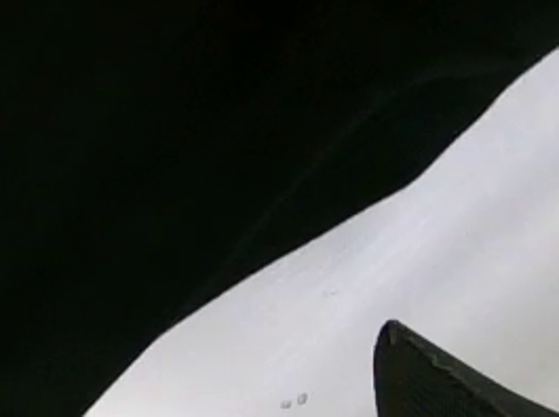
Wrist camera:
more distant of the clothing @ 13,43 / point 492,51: point 492,51
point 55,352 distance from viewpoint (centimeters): 21
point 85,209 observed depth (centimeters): 19
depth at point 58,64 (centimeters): 18
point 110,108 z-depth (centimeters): 18
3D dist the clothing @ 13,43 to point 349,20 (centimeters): 7
